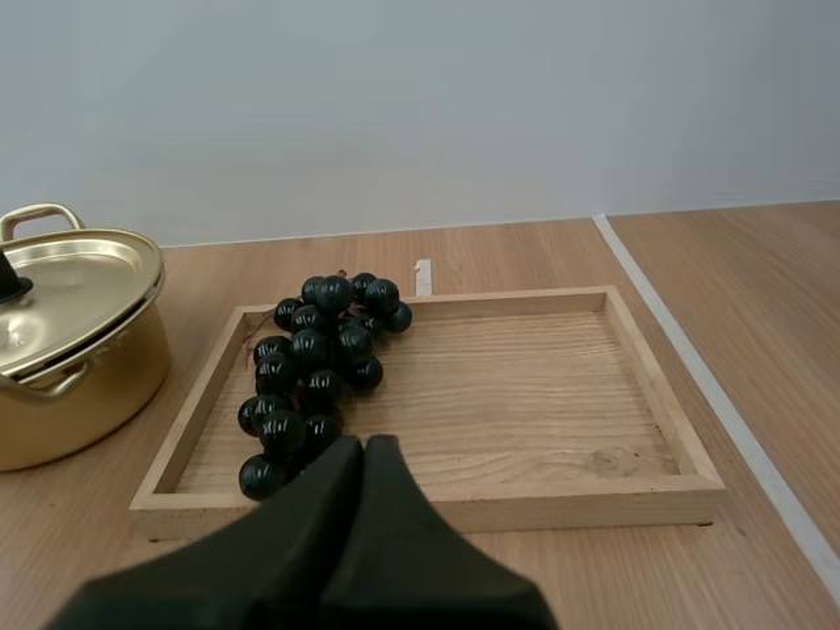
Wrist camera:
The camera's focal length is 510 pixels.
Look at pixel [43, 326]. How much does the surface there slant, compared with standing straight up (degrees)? 83 deg
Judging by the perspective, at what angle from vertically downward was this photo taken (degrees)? 54 deg
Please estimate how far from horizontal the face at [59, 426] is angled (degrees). 77 deg
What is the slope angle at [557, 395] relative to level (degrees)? 1 deg
